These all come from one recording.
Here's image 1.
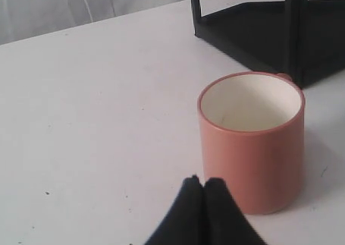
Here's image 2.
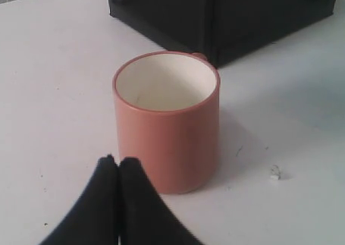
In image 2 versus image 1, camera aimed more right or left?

right

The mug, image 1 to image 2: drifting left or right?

left

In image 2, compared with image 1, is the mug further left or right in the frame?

left

